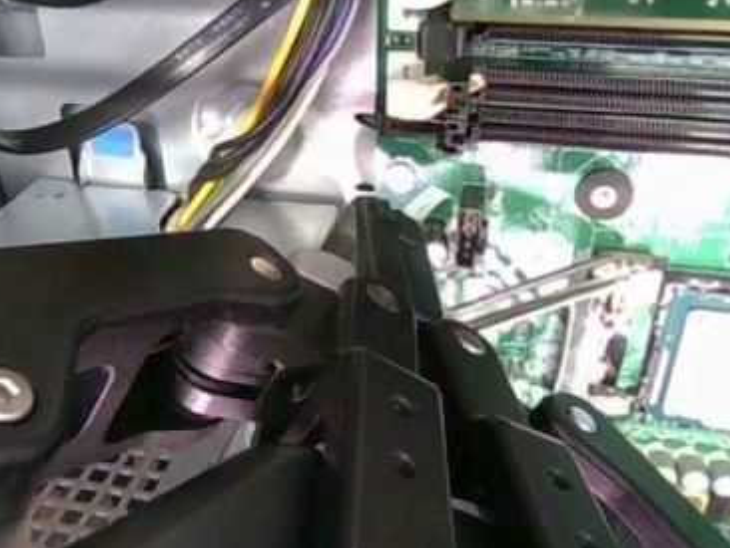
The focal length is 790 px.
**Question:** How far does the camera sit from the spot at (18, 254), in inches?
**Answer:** 3.4 in.

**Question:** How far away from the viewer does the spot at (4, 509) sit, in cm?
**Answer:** 6.8 cm.

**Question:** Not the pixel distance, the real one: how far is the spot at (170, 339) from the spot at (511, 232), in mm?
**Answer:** 95 mm.

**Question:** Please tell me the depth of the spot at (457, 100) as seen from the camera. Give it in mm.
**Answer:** 154 mm.

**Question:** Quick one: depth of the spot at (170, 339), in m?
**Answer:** 0.110 m.

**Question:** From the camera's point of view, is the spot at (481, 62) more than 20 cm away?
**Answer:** No.

